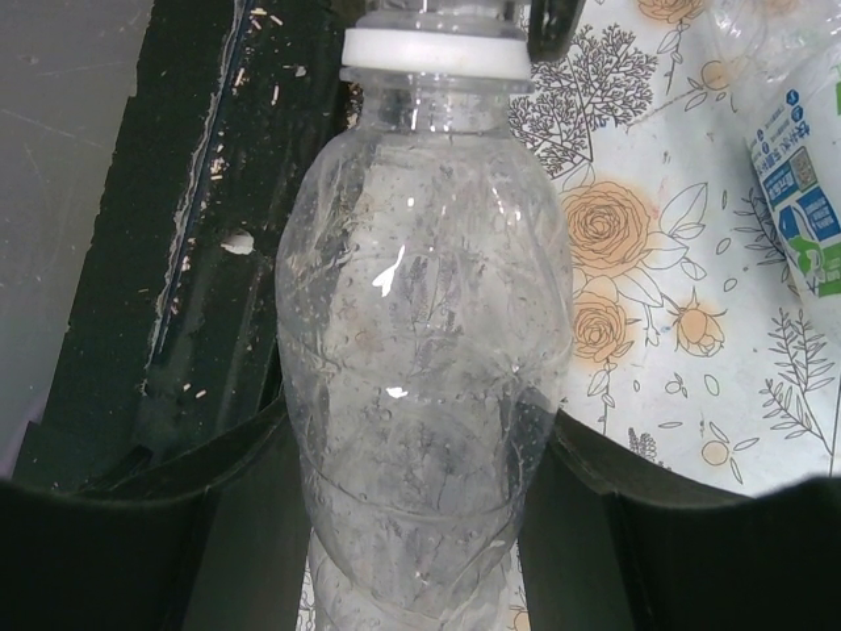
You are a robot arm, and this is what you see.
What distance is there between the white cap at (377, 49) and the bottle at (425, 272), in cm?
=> Approximately 3.3 cm
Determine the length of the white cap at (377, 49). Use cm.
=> Approximately 2.8 cm
